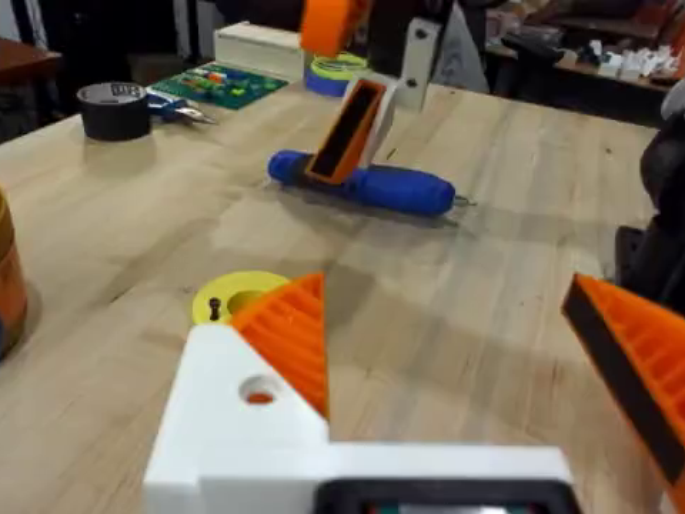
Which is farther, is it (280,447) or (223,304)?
(223,304)

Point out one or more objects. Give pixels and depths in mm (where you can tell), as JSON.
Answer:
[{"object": "yellow ring", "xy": [230, 286]}, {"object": "blue screwdriver", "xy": [364, 182], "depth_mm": 555}]

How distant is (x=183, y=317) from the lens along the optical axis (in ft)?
1.338

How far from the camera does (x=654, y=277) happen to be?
0.429m

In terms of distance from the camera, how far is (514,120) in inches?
33.21

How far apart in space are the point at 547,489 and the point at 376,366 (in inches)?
11.47

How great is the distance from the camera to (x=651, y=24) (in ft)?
6.483

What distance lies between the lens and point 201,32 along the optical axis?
3.954m

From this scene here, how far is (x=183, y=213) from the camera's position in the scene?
1.750 ft

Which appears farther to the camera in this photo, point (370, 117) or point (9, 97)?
point (9, 97)

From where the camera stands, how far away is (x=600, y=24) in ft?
6.556

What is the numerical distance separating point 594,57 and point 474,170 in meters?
1.514

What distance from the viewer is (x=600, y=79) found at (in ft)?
6.269

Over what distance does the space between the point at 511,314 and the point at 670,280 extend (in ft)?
0.395

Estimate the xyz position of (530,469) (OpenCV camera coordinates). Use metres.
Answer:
(0.036, 0.040, 0.099)

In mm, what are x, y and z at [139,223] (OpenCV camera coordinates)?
(-203, -33, 511)

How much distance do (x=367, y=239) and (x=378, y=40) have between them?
216mm

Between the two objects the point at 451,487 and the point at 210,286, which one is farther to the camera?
the point at 210,286
